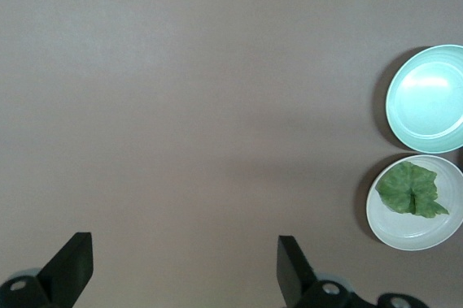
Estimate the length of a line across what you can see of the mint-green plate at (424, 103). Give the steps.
Physical size ≈ 18.8 cm
Edges: (424, 50), (424, 152)
Apparent size = 152 - 50 = 102 px
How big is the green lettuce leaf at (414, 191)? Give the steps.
Physical size ≈ 10.3 cm
Edges: (382, 201), (434, 185)
Apparent size = √((434 - 382)² + (201 - 185)²) = 54 px
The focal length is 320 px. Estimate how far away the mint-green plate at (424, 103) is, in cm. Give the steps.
Distance from the camera = focal length · physical size / apparent size = 320 · 18.8 / 102 = 59.0 cm
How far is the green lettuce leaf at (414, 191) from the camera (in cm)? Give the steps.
Distance from the camera = focal length · physical size / apparent size = 320 · 10.3 / 54 = 61.0 cm
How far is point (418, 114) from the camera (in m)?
0.591
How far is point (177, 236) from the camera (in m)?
0.646
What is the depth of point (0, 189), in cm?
62.8
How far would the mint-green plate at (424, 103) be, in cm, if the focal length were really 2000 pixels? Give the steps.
Distance from the camera = focal length · physical size / apparent size = 2000 · 18.8 / 102 = 368.6 cm
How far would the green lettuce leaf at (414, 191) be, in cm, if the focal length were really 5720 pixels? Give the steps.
Distance from the camera = focal length · physical size / apparent size = 5720 · 10.3 / 54 = 1091.0 cm
